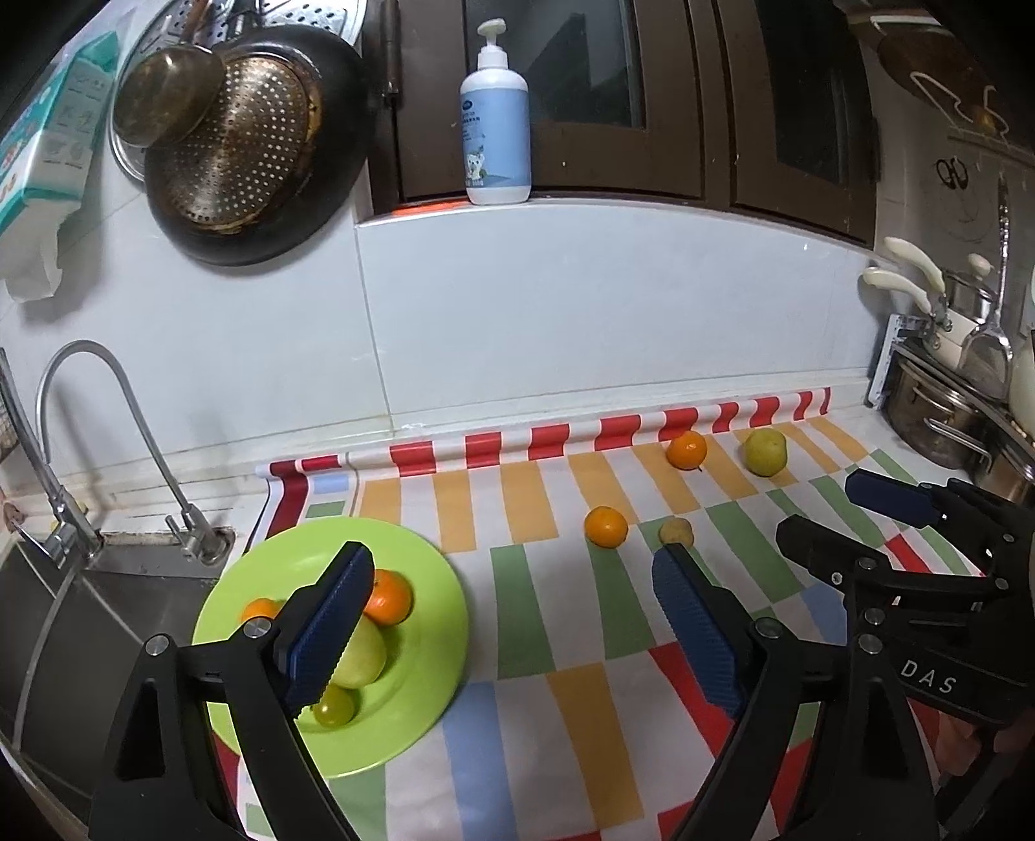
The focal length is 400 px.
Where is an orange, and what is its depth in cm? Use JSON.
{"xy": [605, 524], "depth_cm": 29.6}
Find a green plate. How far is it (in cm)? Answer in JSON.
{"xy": [418, 681], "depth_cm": 20.4}
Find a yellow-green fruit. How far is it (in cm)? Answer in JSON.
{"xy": [767, 445], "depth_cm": 34.0}
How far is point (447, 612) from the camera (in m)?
0.24
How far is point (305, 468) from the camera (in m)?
0.36
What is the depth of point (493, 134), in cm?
26.0
